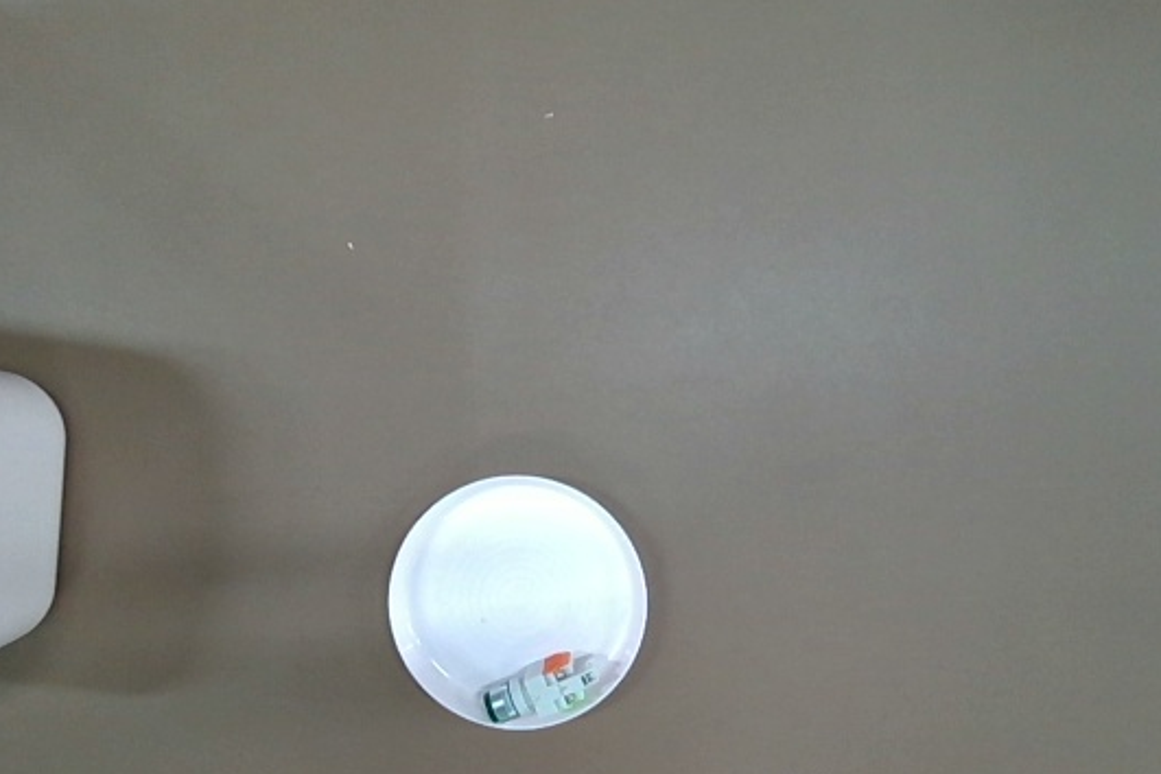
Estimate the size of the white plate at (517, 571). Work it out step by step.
Actual size ≈ 18.3 cm
Opposite edges: (390, 603), (646, 603)
Size in pixels = 646 - 390 = 256 px
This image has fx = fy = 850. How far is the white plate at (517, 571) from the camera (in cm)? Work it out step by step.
Distance = focal length · actual size / size in pixels = 850 · 18.3 / 256 = 60.8 cm
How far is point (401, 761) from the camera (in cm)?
63.1
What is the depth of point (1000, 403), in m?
0.601
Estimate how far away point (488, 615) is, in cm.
61.6
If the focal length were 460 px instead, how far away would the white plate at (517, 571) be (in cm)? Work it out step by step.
Distance = focal length · actual size / size in pixels = 460 · 18.3 / 256 = 32.9 cm
